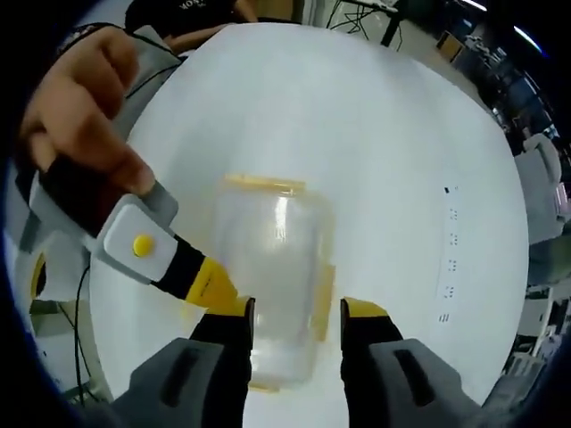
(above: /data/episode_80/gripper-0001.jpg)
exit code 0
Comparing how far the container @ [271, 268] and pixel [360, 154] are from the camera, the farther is pixel [360, 154].
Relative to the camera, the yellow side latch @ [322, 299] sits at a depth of twenty centimetres.
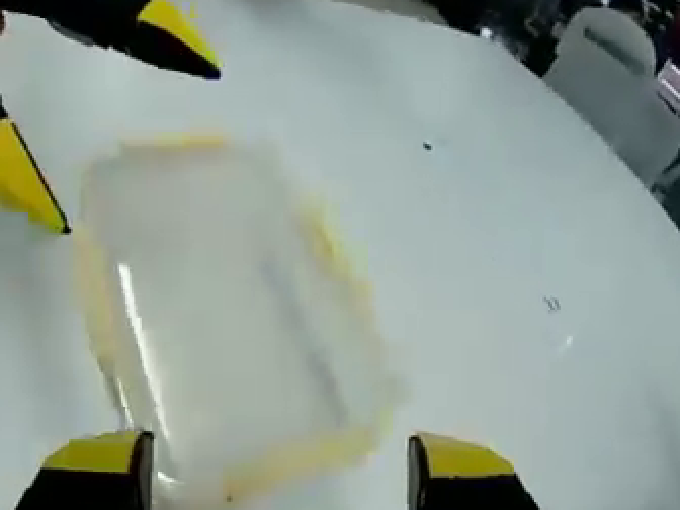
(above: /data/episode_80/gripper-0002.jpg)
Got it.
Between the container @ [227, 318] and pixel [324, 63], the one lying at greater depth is pixel [324, 63].
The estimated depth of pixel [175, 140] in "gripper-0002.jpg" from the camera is thirty-three centimetres.
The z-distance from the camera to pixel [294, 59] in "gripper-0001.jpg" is twenty-nine centimetres.
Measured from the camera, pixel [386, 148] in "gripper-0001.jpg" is twenty-five centimetres away.
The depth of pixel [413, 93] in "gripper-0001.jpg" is thirty centimetres.
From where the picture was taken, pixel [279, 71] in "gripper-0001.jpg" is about twenty-seven centimetres away.
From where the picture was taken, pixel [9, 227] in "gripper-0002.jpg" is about twenty-two centimetres away.
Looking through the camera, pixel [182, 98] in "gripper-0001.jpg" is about twenty-five centimetres away.
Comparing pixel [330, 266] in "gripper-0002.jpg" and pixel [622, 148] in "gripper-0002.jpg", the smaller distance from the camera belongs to pixel [330, 266] in "gripper-0002.jpg".
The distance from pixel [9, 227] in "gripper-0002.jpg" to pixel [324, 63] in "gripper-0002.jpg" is forty-three centimetres.
